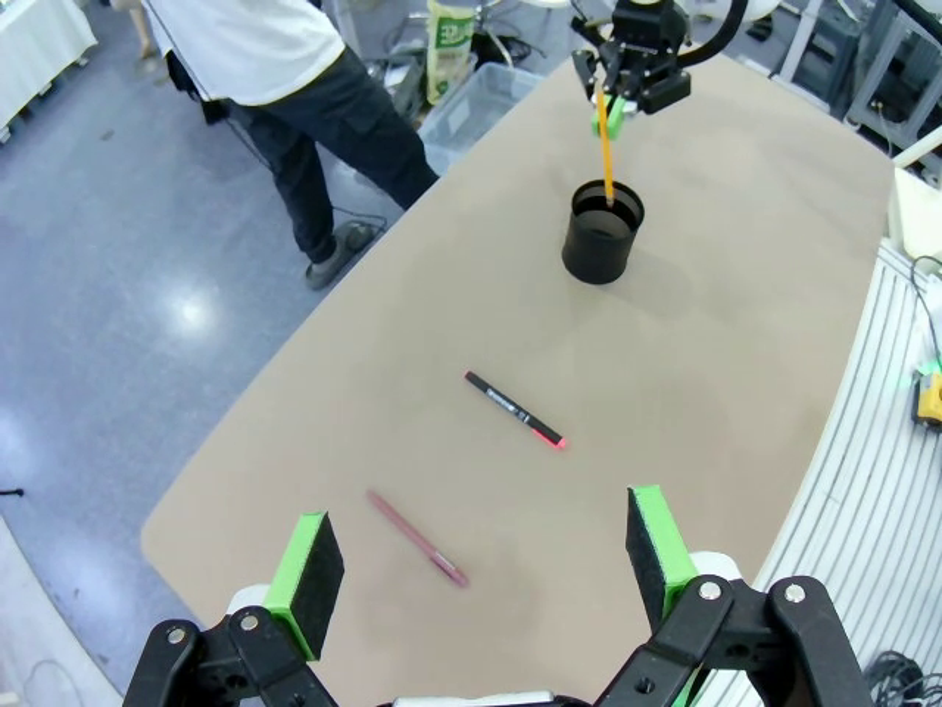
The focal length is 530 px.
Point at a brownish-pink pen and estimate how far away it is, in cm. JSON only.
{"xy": [420, 538], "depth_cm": 53.2}
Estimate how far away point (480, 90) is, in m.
1.949
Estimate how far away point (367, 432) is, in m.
0.581
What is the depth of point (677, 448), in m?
0.557
